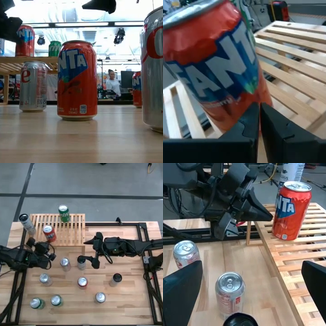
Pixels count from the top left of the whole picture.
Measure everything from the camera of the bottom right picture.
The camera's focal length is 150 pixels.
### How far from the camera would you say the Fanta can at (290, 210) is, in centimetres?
29.7 centimetres

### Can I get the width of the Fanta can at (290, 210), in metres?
0.063 metres

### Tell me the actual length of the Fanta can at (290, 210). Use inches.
5.0 inches

